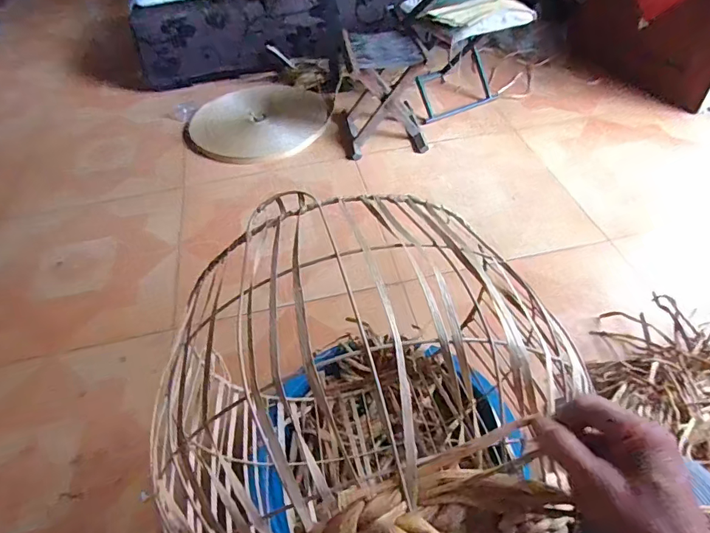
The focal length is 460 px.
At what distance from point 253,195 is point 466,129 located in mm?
810

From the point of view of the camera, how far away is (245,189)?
1487 mm

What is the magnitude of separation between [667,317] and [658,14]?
1.250 metres

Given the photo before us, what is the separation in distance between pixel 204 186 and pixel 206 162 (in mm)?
140

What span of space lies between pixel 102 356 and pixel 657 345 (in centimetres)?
126.7

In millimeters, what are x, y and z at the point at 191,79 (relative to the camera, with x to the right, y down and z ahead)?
(-681, -780, 1906)

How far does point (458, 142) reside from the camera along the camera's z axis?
1630 mm

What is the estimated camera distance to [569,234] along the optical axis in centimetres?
132.9

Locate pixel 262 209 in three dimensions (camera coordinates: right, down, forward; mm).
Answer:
(-119, -73, 586)

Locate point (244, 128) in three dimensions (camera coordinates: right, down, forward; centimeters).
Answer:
(-41.9, -52.2, 172.5)

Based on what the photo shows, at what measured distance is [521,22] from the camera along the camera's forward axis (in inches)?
55.77

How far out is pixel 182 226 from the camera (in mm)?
1396

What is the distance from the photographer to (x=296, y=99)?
71.60 inches

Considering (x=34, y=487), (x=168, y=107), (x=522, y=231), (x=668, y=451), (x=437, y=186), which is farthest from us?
(x=168, y=107)

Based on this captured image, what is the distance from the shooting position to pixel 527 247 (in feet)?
4.362

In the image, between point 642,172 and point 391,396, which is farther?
point 642,172

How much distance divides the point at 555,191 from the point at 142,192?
1.328 metres

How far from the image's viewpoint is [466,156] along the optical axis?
1581 mm

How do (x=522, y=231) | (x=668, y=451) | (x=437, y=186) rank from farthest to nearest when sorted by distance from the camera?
(x=437, y=186) > (x=522, y=231) > (x=668, y=451)

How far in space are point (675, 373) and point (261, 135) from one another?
140.2 cm

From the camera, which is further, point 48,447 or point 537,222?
point 537,222

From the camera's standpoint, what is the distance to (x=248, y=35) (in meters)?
1.918

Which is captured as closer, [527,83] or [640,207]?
[640,207]
